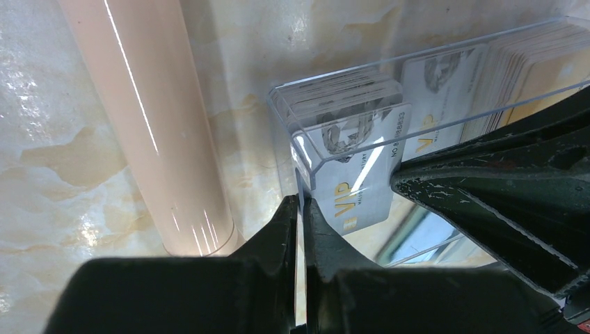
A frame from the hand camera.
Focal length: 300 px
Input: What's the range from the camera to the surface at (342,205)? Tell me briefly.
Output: From where the picture was taken, the surface at (342,205) is about 15.6 cm away.
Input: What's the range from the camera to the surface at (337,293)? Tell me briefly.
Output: From where the picture was taken, the surface at (337,293) is about 3.5 cm away.
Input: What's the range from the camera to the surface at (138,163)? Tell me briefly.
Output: From where the picture was taken, the surface at (138,163) is about 11.2 cm away.
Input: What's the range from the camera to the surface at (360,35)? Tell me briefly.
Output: From where the picture was taken, the surface at (360,35) is about 14.5 cm away.
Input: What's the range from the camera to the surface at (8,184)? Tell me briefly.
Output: From where the picture was taken, the surface at (8,184) is about 12.9 cm away.
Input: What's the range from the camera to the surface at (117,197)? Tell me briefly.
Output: From where the picture was taken, the surface at (117,197) is about 15.2 cm away.
